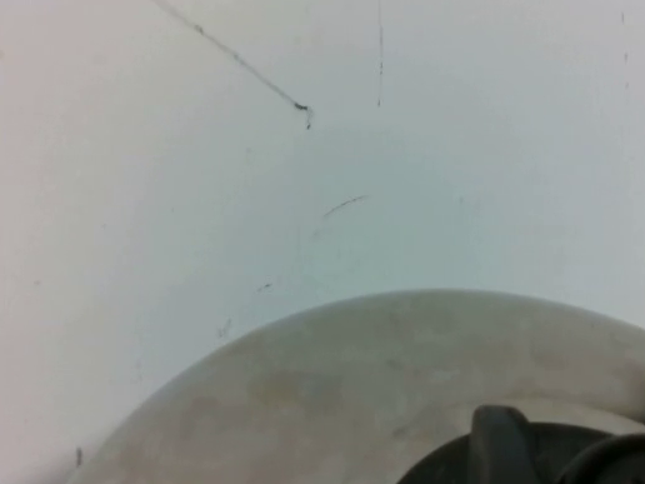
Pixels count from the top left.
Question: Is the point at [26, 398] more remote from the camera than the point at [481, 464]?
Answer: Yep.

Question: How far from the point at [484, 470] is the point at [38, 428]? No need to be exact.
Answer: The real-world distance between the point at [38, 428] and the point at [484, 470] is approximately 19 cm.

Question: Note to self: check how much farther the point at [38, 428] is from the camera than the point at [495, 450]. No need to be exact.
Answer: Relative to the camera, the point at [38, 428] is deeper than the point at [495, 450] by 15 cm.

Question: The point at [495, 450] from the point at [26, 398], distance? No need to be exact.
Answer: Between the point at [495, 450] and the point at [26, 398], the distance is 19 cm.

